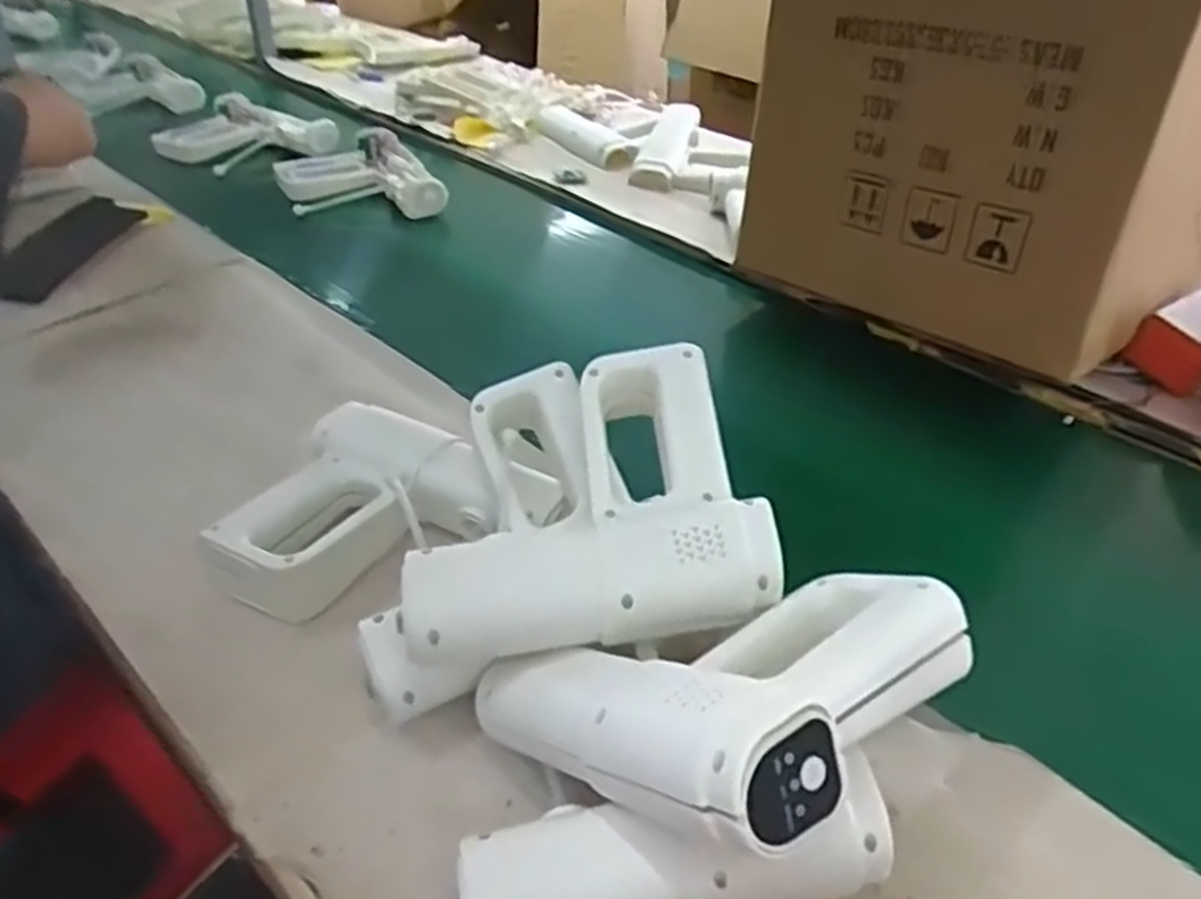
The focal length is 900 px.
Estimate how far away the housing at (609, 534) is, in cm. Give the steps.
Edges: (404, 556), (782, 554)
Actual span ≈ 23.2 cm
Span in pixels = √((782 − 404)² + (556 − 554)²) = 378 px
Distance = focal length × actual span / span in pixels = 900 × 23.2 / 378 = 55.2 cm
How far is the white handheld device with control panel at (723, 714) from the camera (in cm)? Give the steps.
Edges: (486, 734), (964, 605)
Actual span ≈ 26.3 cm
Span in pixels = √((964 − 486)² + (734 − 605)²) = 495 px
Distance = focal length × actual span / span in pixels = 900 × 26.3 / 495 = 47.8 cm
